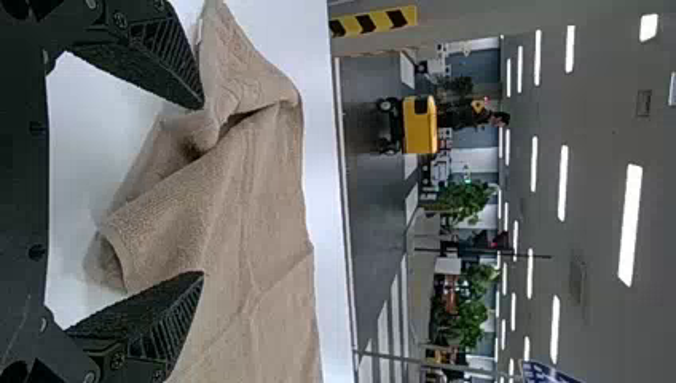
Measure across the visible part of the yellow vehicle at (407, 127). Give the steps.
Actual size: about 70.6 cm
Edges: (406, 98), (408, 152)
Apparent size = sqrt((408 - 406)^2 + (152 - 98)^2) = 54 px
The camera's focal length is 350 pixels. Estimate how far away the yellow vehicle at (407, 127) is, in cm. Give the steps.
Distance from the camera = focal length * actual size / apparent size = 350 * 70.6 / 54 = 457.6 cm
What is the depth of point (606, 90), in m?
4.136
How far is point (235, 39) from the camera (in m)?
0.365
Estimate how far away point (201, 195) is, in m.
0.298
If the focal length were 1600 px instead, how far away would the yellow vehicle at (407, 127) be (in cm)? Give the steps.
Distance from the camera = focal length * actual size / apparent size = 1600 * 70.6 / 54 = 2091.9 cm
